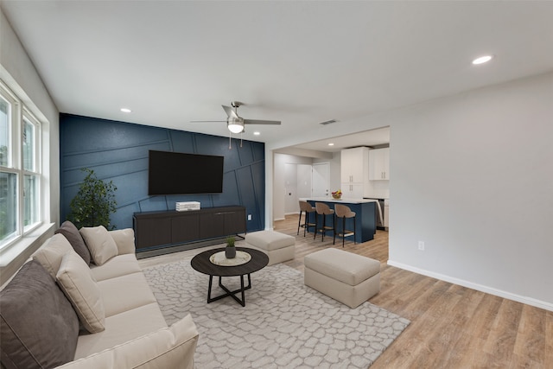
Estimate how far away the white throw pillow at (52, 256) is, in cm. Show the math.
Endpoints: (67, 239), (43, 266)
True size ~ 22.6 cm
Size in pixels = sqrt((67 - 43)**2 + (266 - 239)**2) = 36 px
Focal length ~ 240 px
Distance from the camera = focal length * true size / size in pixels = 240 * 22.6 / 36 = 150.7 cm
